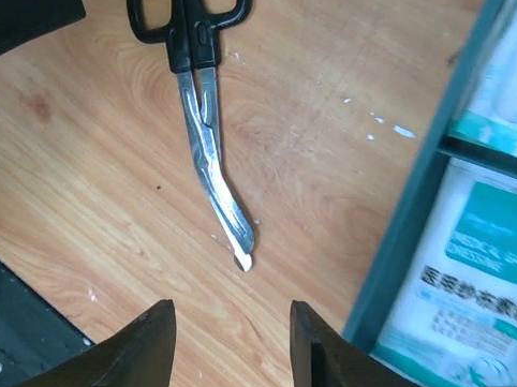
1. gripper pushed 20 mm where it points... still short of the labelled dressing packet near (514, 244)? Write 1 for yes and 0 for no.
1
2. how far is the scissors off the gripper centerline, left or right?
22 mm left, roughly.
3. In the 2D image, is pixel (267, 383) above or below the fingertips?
Pixel (267, 383) appears below the fingertips in the 2D image.
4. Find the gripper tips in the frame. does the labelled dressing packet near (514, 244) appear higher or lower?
In the frame, the labelled dressing packet near (514, 244) appears higher than the gripper tips.
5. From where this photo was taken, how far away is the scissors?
Somewhere near 208 mm.
